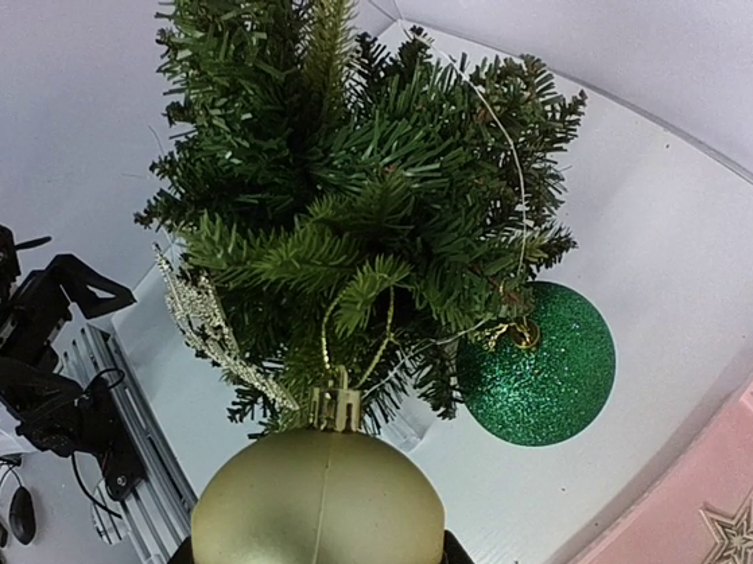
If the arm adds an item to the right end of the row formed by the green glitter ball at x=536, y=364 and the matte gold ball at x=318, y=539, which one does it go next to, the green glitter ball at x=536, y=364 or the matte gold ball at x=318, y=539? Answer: The green glitter ball.
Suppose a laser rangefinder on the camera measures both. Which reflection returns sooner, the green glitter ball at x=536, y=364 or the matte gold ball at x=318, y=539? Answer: The matte gold ball.
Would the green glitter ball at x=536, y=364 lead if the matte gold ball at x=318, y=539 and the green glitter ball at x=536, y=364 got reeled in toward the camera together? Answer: No.
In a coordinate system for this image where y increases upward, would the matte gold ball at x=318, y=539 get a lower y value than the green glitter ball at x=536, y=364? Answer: Yes.
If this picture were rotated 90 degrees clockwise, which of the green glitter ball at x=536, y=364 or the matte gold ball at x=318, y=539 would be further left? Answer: The matte gold ball.
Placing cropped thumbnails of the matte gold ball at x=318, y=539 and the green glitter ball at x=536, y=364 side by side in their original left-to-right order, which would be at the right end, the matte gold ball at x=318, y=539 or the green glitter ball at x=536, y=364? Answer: The green glitter ball.
